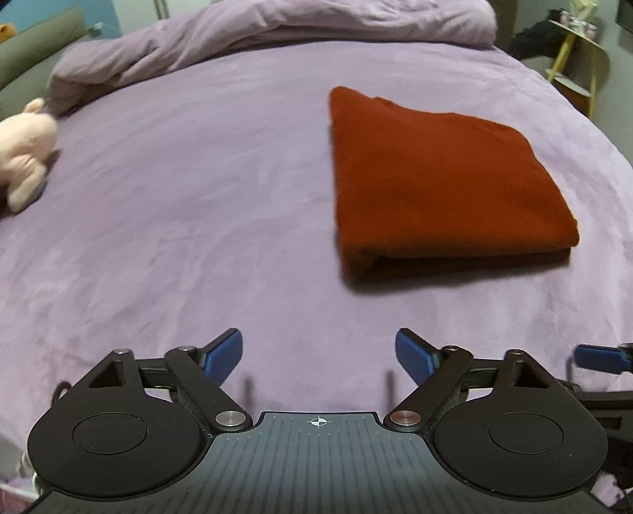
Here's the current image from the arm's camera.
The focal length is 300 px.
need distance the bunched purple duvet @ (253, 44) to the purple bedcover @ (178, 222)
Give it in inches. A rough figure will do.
29 inches.
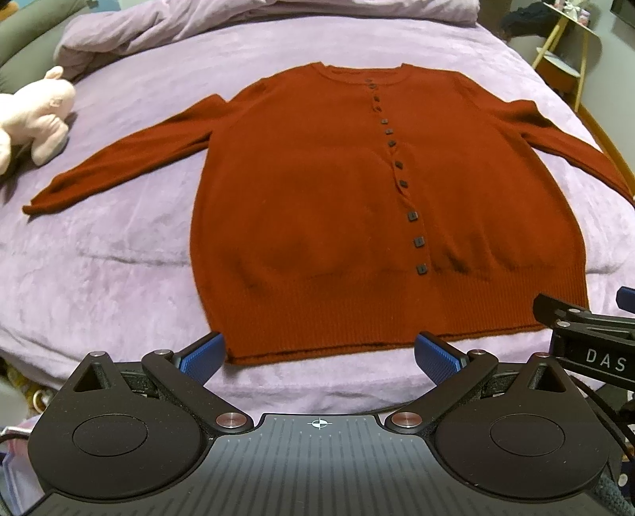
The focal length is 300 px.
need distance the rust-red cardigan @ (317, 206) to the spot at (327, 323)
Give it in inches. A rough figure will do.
5 inches.
